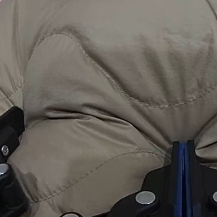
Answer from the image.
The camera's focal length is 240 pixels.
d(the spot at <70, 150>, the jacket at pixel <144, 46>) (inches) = 2
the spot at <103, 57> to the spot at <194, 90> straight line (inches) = 2
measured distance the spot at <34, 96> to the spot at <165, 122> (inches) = 3
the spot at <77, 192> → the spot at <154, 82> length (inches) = 2
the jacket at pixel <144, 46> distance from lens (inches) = 4
